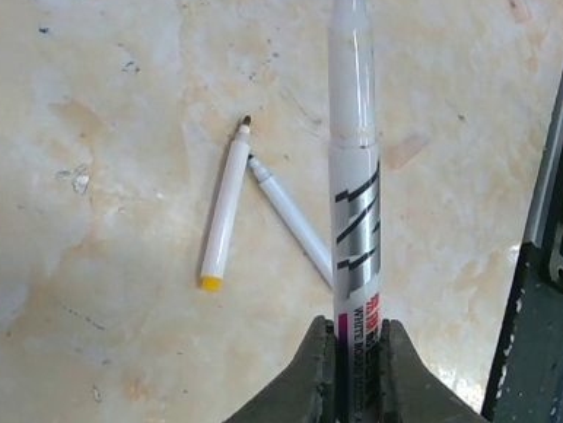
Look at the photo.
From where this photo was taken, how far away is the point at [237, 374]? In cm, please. approx. 26.4 centimeters
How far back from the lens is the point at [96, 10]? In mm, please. approx. 266 millimeters
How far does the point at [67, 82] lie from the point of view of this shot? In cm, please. approx. 25.3 centimeters
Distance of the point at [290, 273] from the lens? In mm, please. approx. 289 millimeters
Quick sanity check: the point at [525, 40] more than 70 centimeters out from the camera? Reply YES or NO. NO
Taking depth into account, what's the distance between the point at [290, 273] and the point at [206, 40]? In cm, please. approx. 12.1 centimeters
